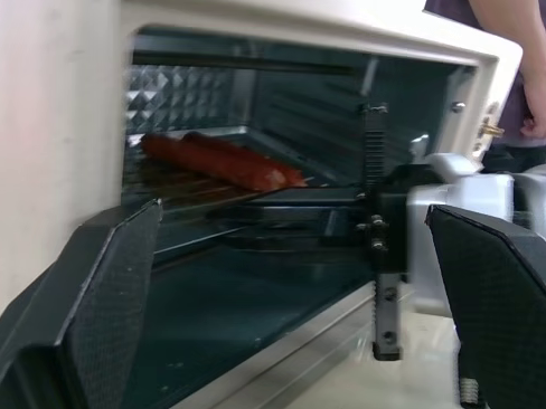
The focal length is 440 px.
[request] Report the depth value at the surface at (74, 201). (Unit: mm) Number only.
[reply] 101
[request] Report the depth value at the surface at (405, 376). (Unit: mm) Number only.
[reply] 269
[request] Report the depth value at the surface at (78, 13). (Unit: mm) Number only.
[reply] 89
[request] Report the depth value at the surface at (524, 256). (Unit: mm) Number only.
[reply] 73
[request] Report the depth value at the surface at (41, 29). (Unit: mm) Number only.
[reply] 91
